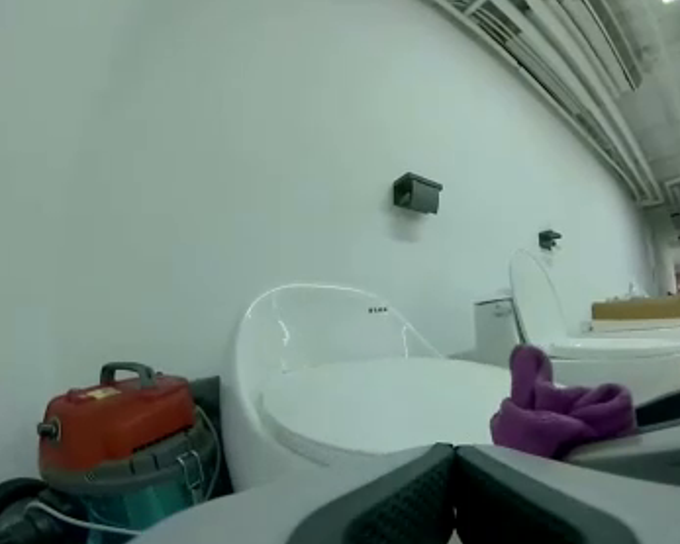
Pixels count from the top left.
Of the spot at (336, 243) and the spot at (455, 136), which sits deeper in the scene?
The spot at (455, 136)

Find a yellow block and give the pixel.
I don't see the yellow block anywhere in the frame.

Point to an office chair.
I'd need a view that shows the office chair, and this one doesn't.

